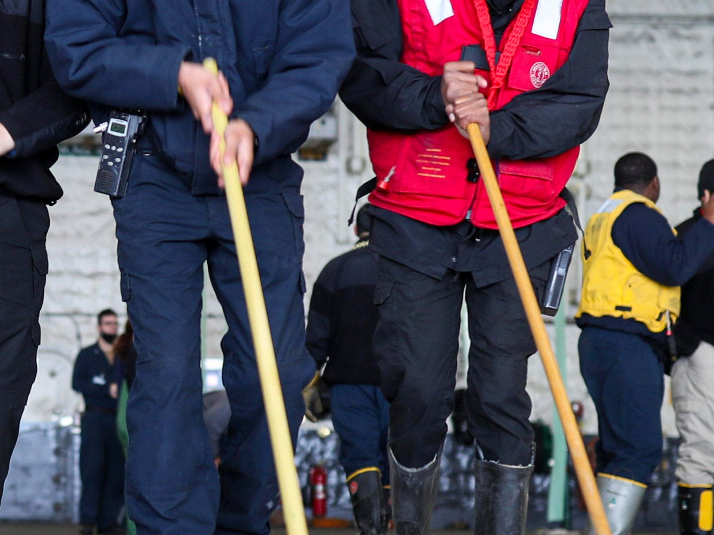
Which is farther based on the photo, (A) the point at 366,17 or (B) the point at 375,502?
(B) the point at 375,502

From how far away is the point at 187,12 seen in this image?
2.91 m

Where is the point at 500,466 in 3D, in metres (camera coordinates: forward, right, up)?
(3.21, 0.29, -0.41)

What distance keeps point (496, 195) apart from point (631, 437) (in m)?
3.16

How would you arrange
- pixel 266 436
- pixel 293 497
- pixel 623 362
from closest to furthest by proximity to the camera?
pixel 293 497, pixel 266 436, pixel 623 362

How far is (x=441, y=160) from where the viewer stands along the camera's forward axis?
320 centimetres

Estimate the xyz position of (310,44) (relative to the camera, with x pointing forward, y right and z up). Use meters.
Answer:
(2.99, -0.09, 0.44)

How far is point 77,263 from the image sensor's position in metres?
12.0

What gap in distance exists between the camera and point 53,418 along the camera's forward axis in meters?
12.2

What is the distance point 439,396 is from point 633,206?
3045 mm

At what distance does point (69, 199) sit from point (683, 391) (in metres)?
6.47

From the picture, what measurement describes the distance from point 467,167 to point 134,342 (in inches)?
33.7

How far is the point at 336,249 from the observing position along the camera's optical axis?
12.6 metres

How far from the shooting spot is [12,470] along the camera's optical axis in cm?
1175

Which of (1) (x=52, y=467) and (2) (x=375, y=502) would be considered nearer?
(2) (x=375, y=502)

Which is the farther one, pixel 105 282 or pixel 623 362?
pixel 105 282

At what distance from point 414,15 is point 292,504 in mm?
1378

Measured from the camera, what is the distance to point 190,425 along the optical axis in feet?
9.05

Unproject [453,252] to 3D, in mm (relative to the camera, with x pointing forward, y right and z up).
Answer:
(3192, 198, 32)

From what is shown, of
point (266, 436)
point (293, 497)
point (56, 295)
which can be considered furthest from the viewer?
point (56, 295)

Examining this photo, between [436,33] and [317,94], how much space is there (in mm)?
520

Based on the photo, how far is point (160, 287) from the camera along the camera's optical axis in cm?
280

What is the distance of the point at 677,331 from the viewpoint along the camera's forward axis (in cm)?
698
